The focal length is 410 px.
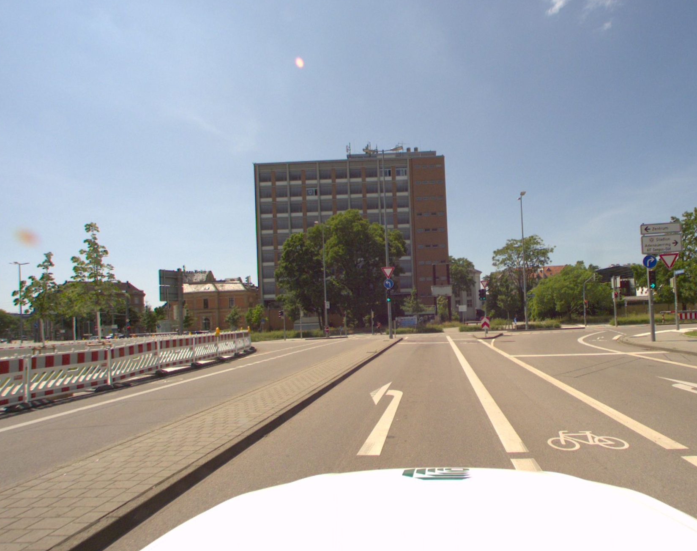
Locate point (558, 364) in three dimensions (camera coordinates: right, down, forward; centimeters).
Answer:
(626, 259, 1111)

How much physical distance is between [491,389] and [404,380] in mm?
2335

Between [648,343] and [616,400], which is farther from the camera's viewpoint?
[648,343]

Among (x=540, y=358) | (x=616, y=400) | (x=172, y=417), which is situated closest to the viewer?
(x=616, y=400)

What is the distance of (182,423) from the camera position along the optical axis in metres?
6.05

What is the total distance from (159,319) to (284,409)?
3291 inches

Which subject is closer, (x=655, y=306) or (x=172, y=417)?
(x=172, y=417)

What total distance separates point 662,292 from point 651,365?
51.6 m

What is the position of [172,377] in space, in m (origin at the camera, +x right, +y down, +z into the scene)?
(-5.31, 3.20, 13.96)

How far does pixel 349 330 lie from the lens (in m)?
67.0

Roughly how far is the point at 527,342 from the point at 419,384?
13997mm

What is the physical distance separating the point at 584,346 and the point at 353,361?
36.4ft

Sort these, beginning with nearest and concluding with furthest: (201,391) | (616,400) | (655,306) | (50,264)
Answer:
(616,400) → (201,391) → (50,264) → (655,306)

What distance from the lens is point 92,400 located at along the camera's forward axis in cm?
1031

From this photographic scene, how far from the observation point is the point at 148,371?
1379 cm

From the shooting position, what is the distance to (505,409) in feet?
19.9

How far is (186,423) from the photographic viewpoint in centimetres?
605

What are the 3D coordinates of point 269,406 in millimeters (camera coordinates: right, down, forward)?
(-1204, 2068, 6767)

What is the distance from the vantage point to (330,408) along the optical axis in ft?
22.9

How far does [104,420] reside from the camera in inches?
297

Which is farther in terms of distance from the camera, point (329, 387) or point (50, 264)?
point (50, 264)

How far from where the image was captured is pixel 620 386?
737 centimetres

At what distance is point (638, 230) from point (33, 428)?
20.1 m
